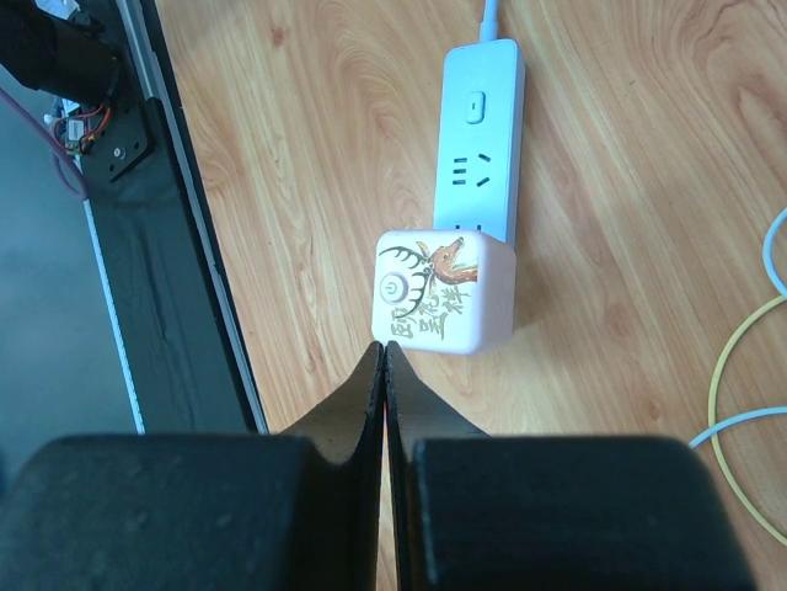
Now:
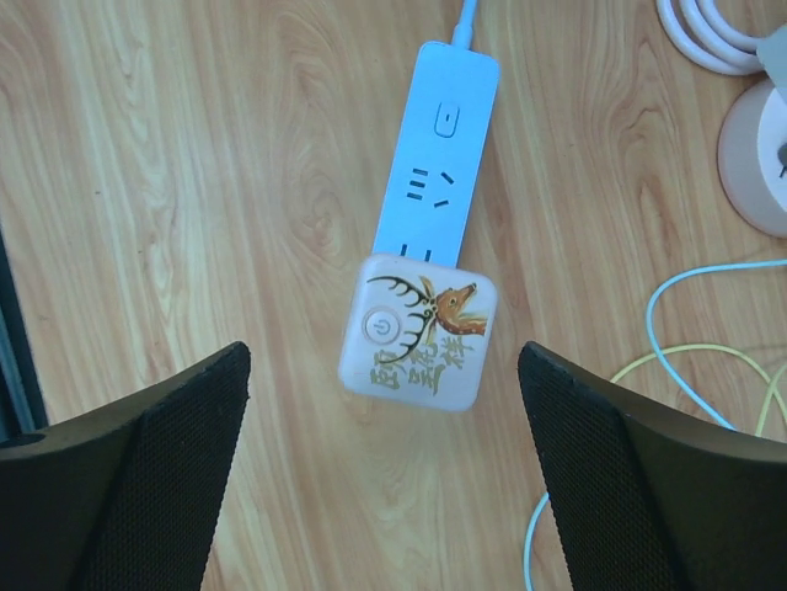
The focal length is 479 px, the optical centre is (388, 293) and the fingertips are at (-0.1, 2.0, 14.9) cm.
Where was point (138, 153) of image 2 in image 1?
[287, 210]
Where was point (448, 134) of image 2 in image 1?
[477, 120]
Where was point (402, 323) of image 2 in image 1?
[408, 282]
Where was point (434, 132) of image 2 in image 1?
[466, 122]
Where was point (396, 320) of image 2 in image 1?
[401, 281]
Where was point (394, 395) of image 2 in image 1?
[411, 344]
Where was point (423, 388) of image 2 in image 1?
[432, 334]
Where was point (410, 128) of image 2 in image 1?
[446, 127]
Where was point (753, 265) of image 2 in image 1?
out of view
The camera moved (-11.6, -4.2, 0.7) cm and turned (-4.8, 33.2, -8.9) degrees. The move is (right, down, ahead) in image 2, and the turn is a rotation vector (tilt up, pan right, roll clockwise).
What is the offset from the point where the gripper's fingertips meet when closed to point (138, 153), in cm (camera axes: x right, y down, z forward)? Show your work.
Match in image 1: (287, 210)
Lens distortion: small
Without the rotation = (287, 210) rotated by (4.8, -33.2, 8.9) degrees = (-72, 78)
Shift in x = -72 - 138 = -210 px
Pixels from centre = -72 - 388 = -460 px
Depth = (focal length × move right - pixels from centre × move ahead) / shift = (479 × (-11.6) - (-460) × 0.7) / (-210) = (-5556.4 - (-322)) / (-210) = -5234.4 / (-210) = 24.9 cm
Right of the camera ≈ -13.1 cm
Down from the camera ≈ -7.4 cm
Offset = (right, down, depth) - fingertips = (-13.1, -7.4, 24.9) - (-0.1, 2.0, 14.9) = (-13.0, -9.4, 10.0) cm
Between the fingers? no
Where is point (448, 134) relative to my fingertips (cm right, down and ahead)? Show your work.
Match in image 1: (477, 120)
Lens distortion: small
Without the rotation = (477, 120) rotated by (4.8, -33.2, 8.9) degrees = (220, 57)
Shift in x = 220 - 448 = -228 px
Pixels from centre = 220 - 388 = -168 px
Depth = (focal length × move right - pixels from centre × move ahead) / shift = (479 × (-11.6) - (-168) × 0.7) / (-228) = (-5556.4 - (-117.6)) / (-228) = -5438.8 / (-228) = 23.9 cm
Right of the camera = (x - centre x) × depth / focal length = (448 - 388) × 23.9 / 479 = 3.0 cm
Down from the camera = (y - centre y) × depth / focal length = (134 - 293) × 23.9 / 479 = -7.9 cm
Offset = (right, down, depth) - fingertips = (3.0, -7.9, 23.9) - (-0.1, 2.0, 14.9) = (3.1, -9.9, 9.0) cm
Between the fingers? no
